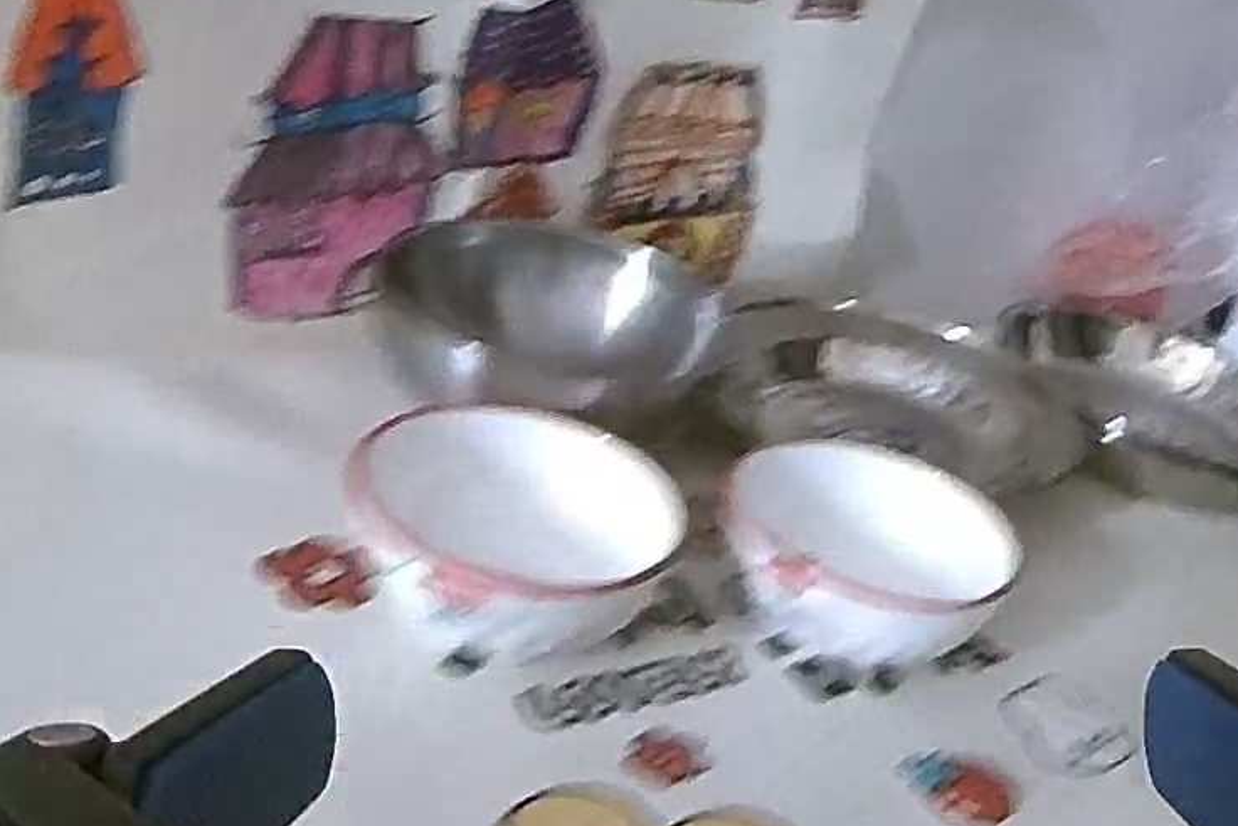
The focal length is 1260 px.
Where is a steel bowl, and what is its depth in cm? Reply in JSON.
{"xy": [608, 327], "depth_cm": 45.5}
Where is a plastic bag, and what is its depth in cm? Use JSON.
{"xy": [1188, 236], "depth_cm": 60.7}
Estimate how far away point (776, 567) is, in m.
0.343
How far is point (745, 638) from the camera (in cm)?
36.4
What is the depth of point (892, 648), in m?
0.346
